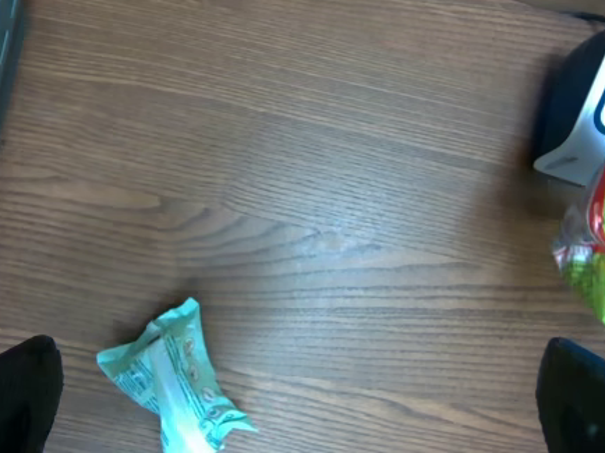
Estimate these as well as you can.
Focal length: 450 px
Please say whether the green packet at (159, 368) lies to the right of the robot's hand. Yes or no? No
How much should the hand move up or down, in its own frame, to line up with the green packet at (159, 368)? Down by 16.8 centimeters
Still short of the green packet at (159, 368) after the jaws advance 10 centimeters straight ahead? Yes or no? Yes
